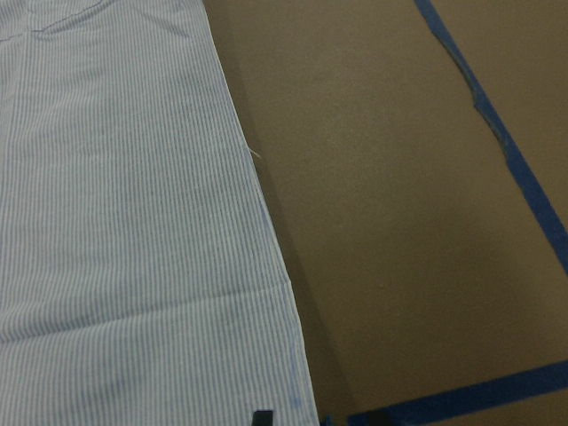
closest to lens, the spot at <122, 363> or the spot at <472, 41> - the spot at <122, 363>
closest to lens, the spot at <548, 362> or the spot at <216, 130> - the spot at <548, 362>
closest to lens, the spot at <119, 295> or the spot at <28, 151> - the spot at <119, 295>
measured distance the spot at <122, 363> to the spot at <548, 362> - 0.190 m
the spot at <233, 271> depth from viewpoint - 0.208 m
